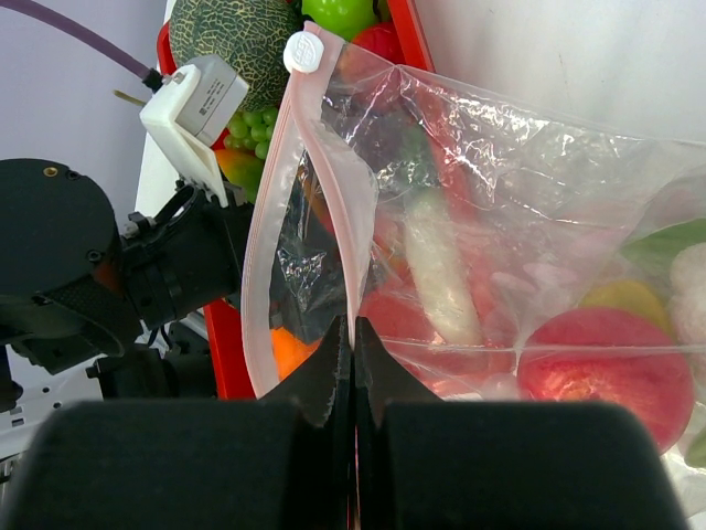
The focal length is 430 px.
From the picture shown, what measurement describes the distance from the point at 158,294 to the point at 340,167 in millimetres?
132

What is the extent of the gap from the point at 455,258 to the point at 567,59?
16.5 centimetres

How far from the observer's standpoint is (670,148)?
27.4 centimetres

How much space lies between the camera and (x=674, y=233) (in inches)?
10.71

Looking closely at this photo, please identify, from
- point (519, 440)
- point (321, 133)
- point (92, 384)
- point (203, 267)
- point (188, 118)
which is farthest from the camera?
point (92, 384)

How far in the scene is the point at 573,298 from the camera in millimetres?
296

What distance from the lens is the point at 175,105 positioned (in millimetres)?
206

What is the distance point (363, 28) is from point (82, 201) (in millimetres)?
271

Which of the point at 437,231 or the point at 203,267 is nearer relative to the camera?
the point at 203,267

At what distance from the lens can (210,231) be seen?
0.236m

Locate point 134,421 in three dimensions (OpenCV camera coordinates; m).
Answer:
(-0.017, 0.012, 0.033)

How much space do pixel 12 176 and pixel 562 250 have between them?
0.314 meters

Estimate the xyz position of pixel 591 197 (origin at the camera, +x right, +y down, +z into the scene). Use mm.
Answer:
(165, -51, 301)

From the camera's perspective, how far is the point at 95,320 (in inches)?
7.08

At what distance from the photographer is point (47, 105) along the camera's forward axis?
1.915ft

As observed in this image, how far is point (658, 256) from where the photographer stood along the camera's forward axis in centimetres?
27.5

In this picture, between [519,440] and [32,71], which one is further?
[32,71]
